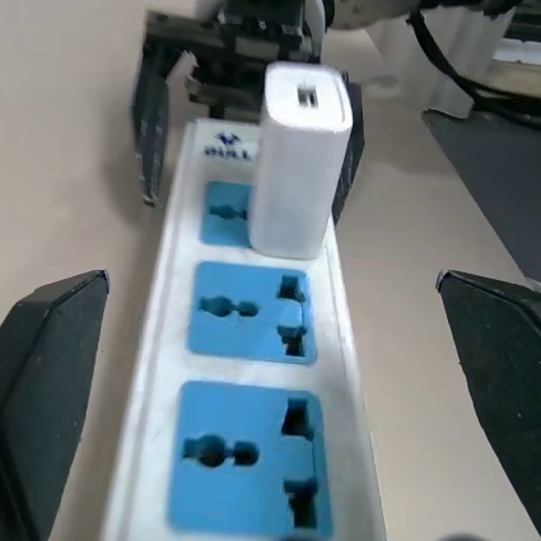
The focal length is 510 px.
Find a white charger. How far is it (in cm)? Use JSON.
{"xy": [307, 121], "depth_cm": 12.9}
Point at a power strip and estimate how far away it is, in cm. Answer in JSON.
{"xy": [245, 446], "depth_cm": 11.0}
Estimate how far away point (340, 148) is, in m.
0.133
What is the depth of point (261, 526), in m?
0.098
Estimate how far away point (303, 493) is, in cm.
10.6
